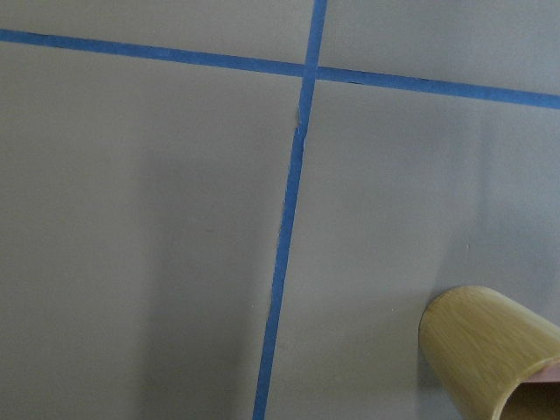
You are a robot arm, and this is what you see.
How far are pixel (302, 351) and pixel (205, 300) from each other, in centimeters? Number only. 9.2
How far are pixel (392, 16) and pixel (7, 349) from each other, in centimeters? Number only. 43.2
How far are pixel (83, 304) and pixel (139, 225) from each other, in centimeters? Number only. 8.6
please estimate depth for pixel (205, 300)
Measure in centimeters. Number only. 34.1
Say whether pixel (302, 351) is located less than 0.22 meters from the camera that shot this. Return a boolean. false
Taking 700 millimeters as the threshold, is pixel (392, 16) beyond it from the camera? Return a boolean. false
